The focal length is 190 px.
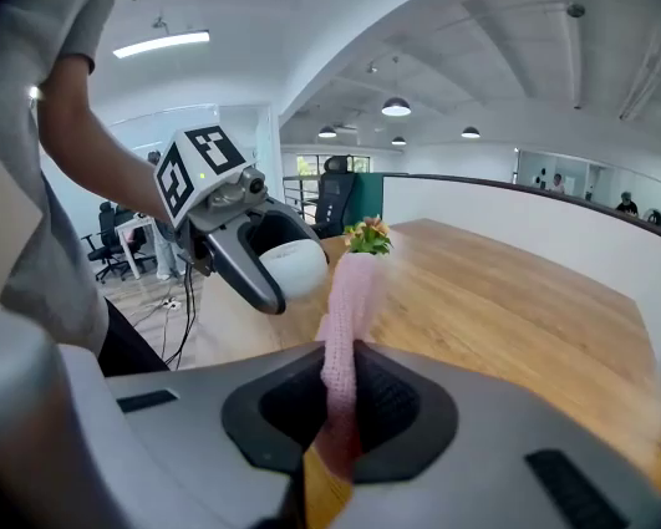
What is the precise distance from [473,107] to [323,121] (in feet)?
14.783

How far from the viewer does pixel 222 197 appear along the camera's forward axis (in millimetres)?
163

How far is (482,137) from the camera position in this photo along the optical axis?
3653mm

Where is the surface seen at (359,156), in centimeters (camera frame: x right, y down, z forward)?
(86.0, -342.8, 533.0)

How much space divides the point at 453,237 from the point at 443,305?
473 mm

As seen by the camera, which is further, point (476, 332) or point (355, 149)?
point (355, 149)

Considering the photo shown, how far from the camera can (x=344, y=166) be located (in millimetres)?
1498

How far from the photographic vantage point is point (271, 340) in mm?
296

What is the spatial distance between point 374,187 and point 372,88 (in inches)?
170.65

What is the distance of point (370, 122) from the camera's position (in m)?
4.896

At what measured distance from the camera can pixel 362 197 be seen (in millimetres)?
1429

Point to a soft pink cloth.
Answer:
[352,296]

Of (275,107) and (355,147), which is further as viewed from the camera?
(355,147)

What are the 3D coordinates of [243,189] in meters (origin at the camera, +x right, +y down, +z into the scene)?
(-0.092, -0.076, 0.180)

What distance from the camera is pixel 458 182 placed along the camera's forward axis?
2.301 ft

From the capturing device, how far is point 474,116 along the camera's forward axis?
3509 millimetres

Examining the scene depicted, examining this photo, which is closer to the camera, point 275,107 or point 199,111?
point 199,111

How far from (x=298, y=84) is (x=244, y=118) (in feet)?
5.845
